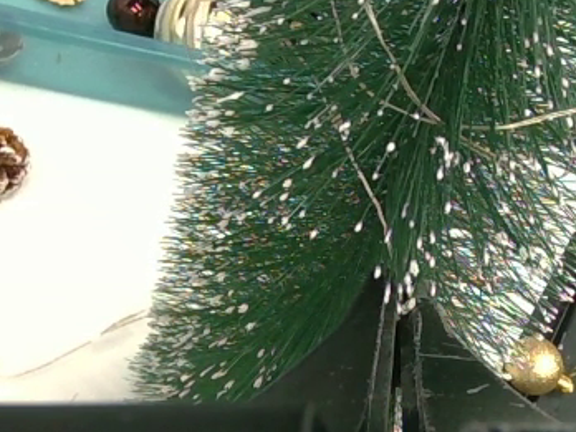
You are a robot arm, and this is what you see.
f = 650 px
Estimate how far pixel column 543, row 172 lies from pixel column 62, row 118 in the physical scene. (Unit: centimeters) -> It comes to 37.1cm.
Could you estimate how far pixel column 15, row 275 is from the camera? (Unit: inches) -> The depth is 15.0in.
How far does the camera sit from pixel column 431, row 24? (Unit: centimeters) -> About 11.7cm.
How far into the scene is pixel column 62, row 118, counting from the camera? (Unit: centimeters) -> 44.2cm from the camera.
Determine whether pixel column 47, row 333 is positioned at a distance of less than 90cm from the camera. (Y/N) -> Y.
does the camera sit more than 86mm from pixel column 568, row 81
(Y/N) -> Y.
